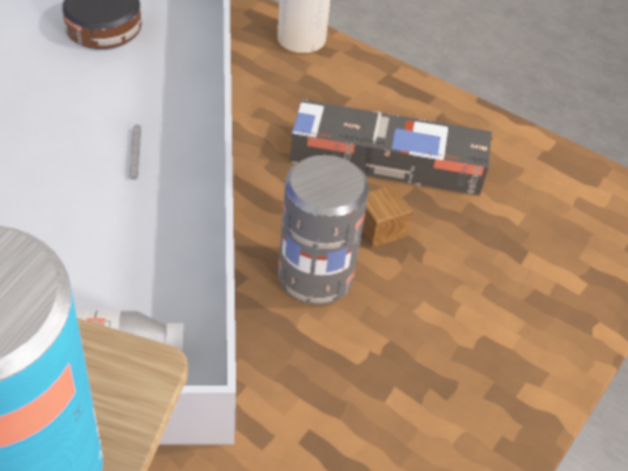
**Question:** Is the camera more than 40 centimetres away from the cube seen at (x=386, y=216)? Yes or no?
**Answer:** Yes

**Question:** Which is nearer in depth, the can seen at (x=321, y=228) or the box seen at (x=394, y=145)?
**Answer:** The can

**Question:** Tell me the distance from the viewpoint to the surface at (x=190, y=109).
**Answer:** 97.9 centimetres

**Question:** When you look at this photo, can you tell me which of the two, the surface at (x=597, y=62) or the surface at (x=12, y=219), is positioned farther away from the camera that took it?
**Answer:** The surface at (x=597, y=62)

**Question:** For this photo, is the surface at (x=87, y=283) or the surface at (x=81, y=104) closer to the camera?
**Answer:** The surface at (x=87, y=283)

**Question:** Work out how far the surface at (x=81, y=104) is from the cube seen at (x=386, y=216).
**Answer:** 34.5 centimetres

**Question:** Given the surface at (x=427, y=382) and the surface at (x=411, y=20), return the one closer to the camera.
**Answer:** The surface at (x=427, y=382)

